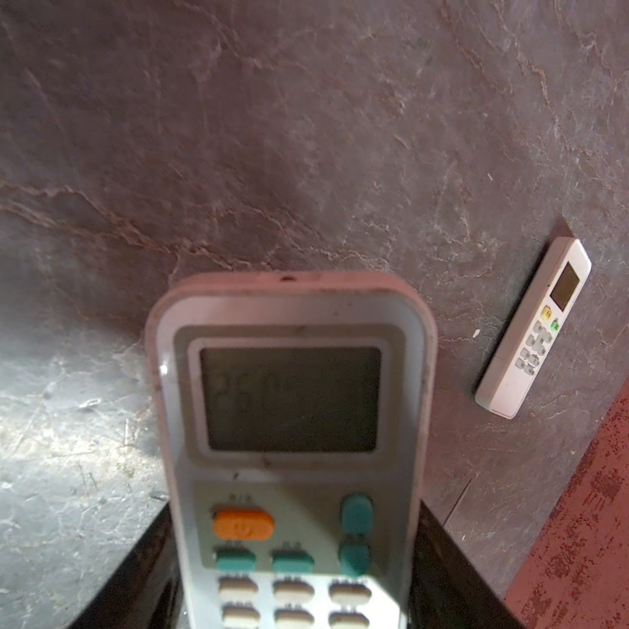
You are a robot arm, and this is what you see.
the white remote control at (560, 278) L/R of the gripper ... Right
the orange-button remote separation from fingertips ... 25 millimeters
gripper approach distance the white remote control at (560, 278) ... 175 millimeters
